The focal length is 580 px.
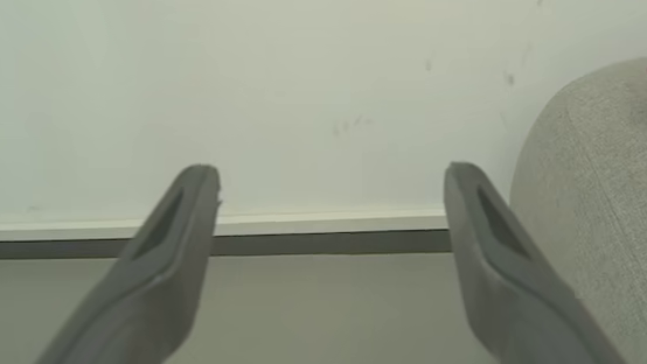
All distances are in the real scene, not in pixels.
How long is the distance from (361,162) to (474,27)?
21.8 cm

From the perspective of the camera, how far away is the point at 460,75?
63.0cm

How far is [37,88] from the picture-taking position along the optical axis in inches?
29.01

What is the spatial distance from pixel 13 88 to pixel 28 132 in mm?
65

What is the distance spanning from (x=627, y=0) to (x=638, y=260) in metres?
0.367

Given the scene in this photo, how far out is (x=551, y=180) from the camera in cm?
42.0

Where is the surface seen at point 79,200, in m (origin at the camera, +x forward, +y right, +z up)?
(0.832, -0.349, -0.027)

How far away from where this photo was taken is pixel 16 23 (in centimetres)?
68.9

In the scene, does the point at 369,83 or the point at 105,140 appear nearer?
the point at 369,83

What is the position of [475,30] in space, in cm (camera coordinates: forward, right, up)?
(59.9, 16.5, 16.3)

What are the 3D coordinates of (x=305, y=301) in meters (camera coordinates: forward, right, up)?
(0.752, -0.022, -0.159)

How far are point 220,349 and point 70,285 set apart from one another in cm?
28.5

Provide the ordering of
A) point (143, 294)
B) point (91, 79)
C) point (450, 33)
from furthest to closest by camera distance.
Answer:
1. point (91, 79)
2. point (450, 33)
3. point (143, 294)

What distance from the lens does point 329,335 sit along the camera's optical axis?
2.301 ft

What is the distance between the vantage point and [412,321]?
69.5 cm

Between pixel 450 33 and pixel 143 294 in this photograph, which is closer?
pixel 143 294

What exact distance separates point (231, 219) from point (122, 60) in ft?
0.833

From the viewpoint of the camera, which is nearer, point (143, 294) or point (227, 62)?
point (143, 294)

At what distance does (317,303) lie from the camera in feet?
2.446

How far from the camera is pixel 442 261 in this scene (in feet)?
2.489

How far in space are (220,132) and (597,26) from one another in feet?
1.501

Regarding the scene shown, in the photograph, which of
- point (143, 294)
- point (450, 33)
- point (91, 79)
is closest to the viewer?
point (143, 294)

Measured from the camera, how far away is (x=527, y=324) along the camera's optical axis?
0.246 feet
